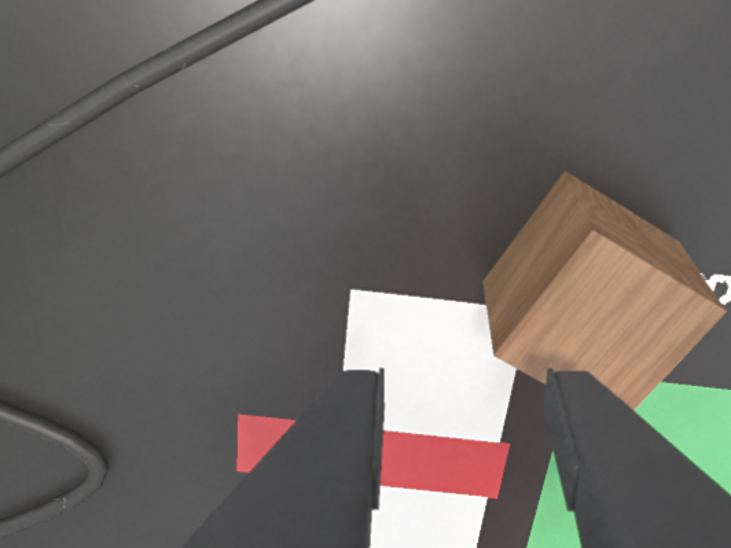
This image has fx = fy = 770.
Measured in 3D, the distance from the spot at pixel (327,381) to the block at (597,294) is 3 inches.
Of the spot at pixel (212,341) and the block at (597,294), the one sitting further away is the spot at pixel (212,341).
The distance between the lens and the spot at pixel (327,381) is 8 inches.
